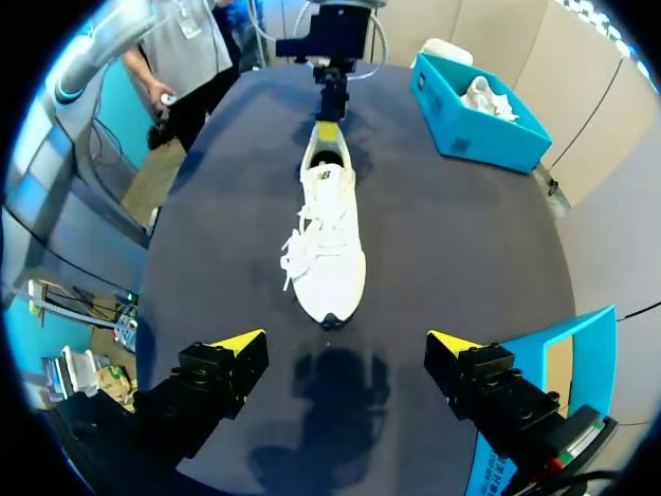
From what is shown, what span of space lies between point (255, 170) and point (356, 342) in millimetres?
376

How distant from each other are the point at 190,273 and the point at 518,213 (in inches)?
27.07

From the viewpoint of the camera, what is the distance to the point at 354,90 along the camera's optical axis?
551 millimetres

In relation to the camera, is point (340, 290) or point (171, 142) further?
point (171, 142)

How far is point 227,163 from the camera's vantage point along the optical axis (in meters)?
0.445

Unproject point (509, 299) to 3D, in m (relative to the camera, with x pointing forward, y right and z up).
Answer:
(0.297, 0.319, -0.092)

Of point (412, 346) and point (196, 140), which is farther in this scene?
point (196, 140)

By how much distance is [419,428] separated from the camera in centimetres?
23.1

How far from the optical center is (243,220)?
0.380m

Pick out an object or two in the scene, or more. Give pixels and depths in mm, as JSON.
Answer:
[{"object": "white sneaker", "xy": [485, 97], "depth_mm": 411}]

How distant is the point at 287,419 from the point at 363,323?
0.190 metres

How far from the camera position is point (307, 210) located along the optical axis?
0.948 ft

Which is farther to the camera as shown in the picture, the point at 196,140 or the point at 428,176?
the point at 196,140

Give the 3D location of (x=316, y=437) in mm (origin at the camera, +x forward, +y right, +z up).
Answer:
(237, -27, -274)

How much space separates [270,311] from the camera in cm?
31.6

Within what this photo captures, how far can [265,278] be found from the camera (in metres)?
0.337

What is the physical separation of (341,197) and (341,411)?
0.300 meters

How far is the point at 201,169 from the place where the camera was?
446 mm
